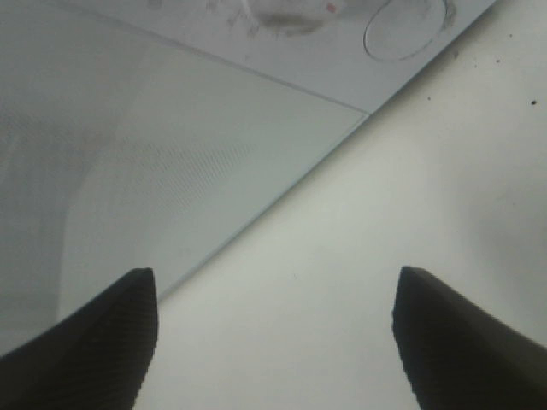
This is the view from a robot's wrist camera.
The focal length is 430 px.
### Need the farther of the spot at pixel (385, 313) and the spot at pixel (537, 157) from the camera.
the spot at pixel (385, 313)

### Need the farther of the spot at pixel (49, 83) and the spot at pixel (244, 131) from the camera.
the spot at pixel (244, 131)

### Need the farther of the spot at pixel (169, 52) and the spot at pixel (266, 136) from the camera.
the spot at pixel (266, 136)

### Please tell me the depth of the spot at pixel (69, 108) as seen from the camera. Answer in cm.
17.5 cm

### Measure the straight-line distance from the spot at pixel (266, 136) to the spot at pixel (69, 108). Answer in cm.
9.0 cm

### Find the distance between the spot at pixel (169, 52) and the spot at pixel (385, 313). Answer in cm.
15.6 cm

### Judging from the image, how far is the spot at pixel (49, 83) from the spot at pixel (244, 131) in cm?
8.6 cm

